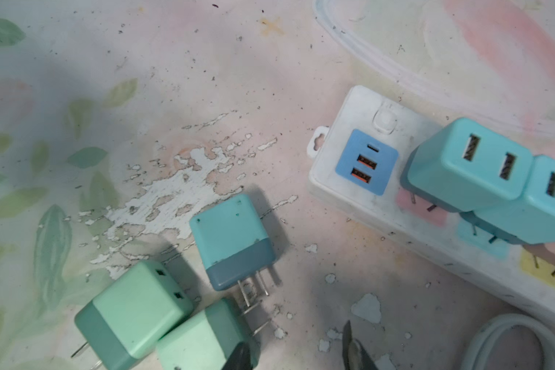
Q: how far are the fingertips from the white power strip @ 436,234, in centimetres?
~11.5 centimetres
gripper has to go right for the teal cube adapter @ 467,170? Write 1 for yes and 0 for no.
1
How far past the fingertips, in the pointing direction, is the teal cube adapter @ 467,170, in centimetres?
~4.7 centimetres
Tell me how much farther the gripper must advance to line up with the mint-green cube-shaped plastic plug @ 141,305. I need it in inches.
~1.6 inches
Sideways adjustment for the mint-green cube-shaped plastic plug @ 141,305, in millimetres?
85 millimetres to the left
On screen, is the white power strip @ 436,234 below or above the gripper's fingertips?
above
